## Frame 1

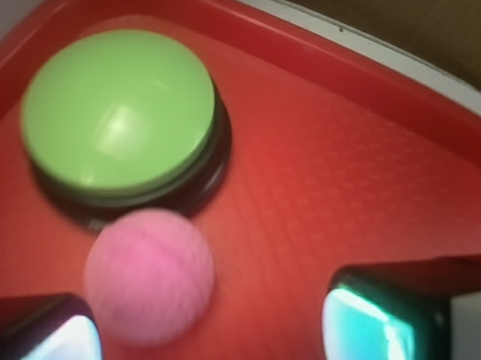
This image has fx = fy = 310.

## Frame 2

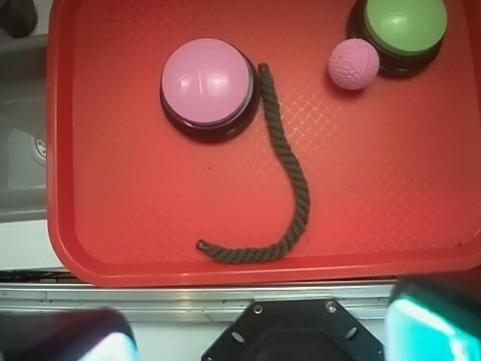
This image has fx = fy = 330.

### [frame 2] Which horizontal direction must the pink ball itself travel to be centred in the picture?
Left

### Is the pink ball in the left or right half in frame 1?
Left

